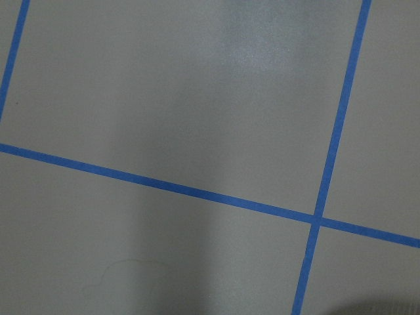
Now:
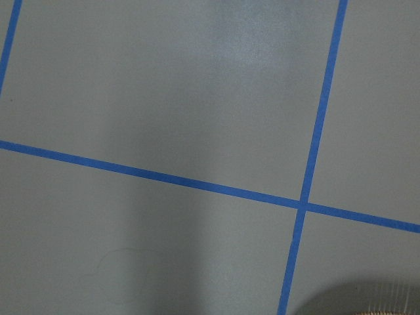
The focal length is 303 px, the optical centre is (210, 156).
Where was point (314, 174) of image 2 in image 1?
[330, 188]
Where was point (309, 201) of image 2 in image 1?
[324, 215]
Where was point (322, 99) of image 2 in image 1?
[340, 108]
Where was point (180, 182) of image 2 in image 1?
[188, 192]
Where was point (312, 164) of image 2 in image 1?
[328, 177]
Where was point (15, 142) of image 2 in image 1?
[20, 147]
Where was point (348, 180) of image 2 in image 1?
[366, 195]
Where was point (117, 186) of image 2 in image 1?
[124, 194]
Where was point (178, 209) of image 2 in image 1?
[186, 220]
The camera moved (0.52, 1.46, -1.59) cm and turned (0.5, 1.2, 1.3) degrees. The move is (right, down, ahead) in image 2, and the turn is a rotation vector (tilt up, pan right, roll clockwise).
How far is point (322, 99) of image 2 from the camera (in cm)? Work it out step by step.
Same point in image 1: (340, 108)
Lens distortion: small
Without the rotation = (340, 108) rotated by (-0.5, -1.2, -1.3) degrees = (331, 108)
Parallax in x = 331 - 322 = 9 px, too small to triangulate
Estimated depth ~ 36.9 cm
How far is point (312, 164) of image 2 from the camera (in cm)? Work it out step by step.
Same point in image 1: (328, 177)
Lens distortion: small
Without the rotation = (328, 177) rotated by (-0.5, -1.2, -1.3) degrees = (321, 177)
Parallax in y = 177 - 164 = 13 px
Pixels from centre = 177 - 156 = 21 px
Depth = (focal length * move down - pixels from centre * move ahead) / parallax = (303 * 1.46 - 21 * (-1.59)) / 13 = (442.38 - (-33.39)) / 13 = 475.77 / 13 = 36.6 cm
